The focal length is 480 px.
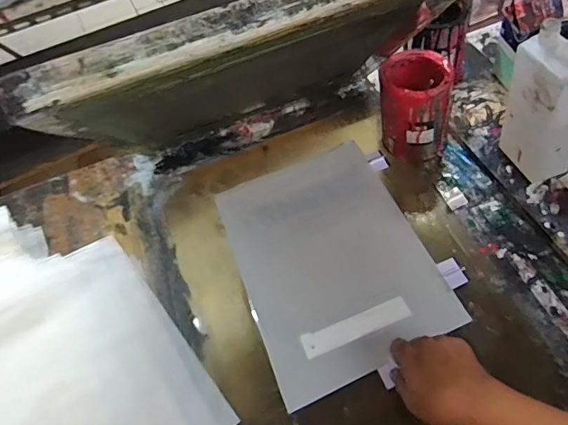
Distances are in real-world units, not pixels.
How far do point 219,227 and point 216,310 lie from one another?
13.4 cm

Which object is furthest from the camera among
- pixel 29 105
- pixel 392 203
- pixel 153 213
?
pixel 153 213

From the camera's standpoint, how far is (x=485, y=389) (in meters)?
0.450

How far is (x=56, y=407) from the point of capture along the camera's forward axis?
62.9 centimetres

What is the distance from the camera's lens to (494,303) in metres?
0.612

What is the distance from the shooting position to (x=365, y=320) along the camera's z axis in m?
0.631

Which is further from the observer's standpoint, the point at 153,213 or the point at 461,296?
the point at 153,213

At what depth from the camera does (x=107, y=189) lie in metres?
0.852

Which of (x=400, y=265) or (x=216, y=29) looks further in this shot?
(x=400, y=265)

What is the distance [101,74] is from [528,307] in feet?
1.822

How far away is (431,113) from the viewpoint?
68.1cm

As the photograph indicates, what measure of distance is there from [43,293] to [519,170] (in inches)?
27.89

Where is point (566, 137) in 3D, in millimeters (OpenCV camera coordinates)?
(384, -100, 604)

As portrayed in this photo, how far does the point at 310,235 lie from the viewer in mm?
709

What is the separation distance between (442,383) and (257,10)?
0.374 m

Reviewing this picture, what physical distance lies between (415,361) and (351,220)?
252 millimetres

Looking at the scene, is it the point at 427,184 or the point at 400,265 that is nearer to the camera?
the point at 400,265

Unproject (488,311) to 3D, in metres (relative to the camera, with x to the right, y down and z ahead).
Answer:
(0.264, 0.128, 0.607)

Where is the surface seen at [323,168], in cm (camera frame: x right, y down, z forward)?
(6.5, -7.2, 76.1)

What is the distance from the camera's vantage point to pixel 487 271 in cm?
63.8

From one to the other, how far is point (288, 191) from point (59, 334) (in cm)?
35.8

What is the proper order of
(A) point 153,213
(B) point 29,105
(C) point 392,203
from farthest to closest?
(A) point 153,213 → (C) point 392,203 → (B) point 29,105

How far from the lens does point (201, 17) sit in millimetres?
343
